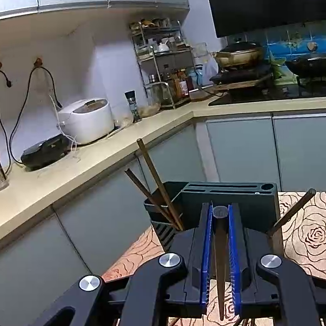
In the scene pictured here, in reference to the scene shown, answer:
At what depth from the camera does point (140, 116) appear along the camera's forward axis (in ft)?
5.001

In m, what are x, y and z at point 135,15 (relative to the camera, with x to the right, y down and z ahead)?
(-0.221, -0.929, 1.443)

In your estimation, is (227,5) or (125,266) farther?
(227,5)

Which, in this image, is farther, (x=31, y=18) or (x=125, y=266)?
(x=31, y=18)

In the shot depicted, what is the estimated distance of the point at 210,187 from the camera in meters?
0.409

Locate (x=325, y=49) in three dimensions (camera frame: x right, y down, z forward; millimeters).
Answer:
(948, -691, 1202)

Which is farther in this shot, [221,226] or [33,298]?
[33,298]

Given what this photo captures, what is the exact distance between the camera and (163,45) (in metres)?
1.531

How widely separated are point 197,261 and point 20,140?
1.479 metres

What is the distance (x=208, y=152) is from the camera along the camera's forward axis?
1420 mm

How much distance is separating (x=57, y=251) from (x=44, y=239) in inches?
2.62

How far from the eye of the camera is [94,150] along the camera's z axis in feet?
3.757

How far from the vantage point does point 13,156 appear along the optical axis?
126.8 centimetres

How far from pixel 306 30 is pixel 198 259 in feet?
5.388

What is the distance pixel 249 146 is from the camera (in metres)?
1.229

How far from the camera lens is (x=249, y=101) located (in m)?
1.164

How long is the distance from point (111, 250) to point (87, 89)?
3.208 ft

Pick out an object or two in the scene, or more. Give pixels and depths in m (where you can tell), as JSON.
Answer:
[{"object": "holder", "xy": [223, 205]}, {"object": "kitchen counter", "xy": [56, 175], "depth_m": 0.947}, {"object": "rice cooker", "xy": [85, 120], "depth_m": 1.225}, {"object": "dark chopstick", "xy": [220, 263]}]
